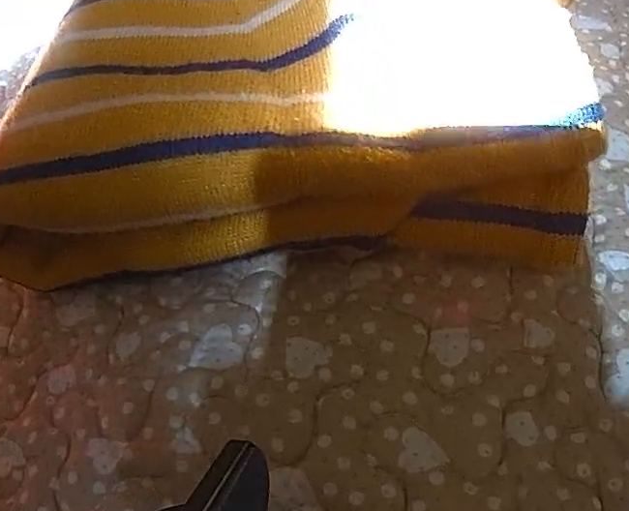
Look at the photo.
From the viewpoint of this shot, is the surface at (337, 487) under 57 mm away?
No
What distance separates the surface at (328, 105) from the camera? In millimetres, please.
159
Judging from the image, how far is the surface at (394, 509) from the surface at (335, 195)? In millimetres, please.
79
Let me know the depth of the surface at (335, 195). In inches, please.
6.1
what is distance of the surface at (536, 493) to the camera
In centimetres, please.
12.3
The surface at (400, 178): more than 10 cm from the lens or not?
Yes
